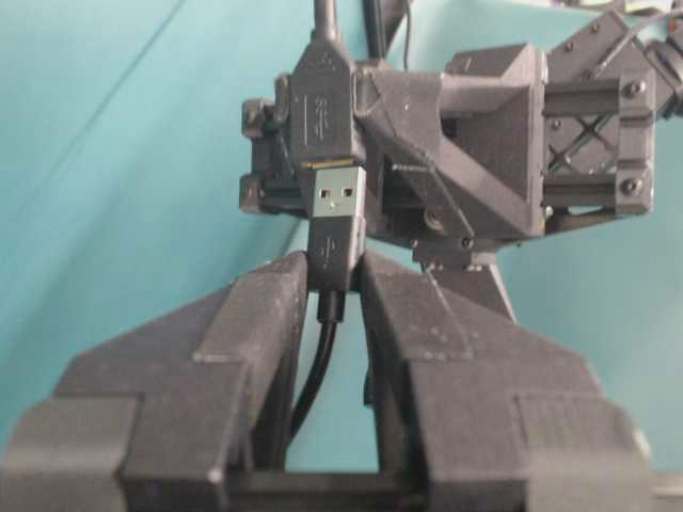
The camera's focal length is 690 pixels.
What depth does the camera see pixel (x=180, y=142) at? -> Roughly 437 mm
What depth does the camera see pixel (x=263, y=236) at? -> Roughly 605 mm
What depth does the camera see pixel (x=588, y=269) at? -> Roughly 675 mm
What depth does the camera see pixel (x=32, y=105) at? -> Roughly 305 mm
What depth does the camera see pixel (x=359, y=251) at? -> Roughly 162 mm
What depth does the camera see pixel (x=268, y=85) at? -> Roughly 541 mm
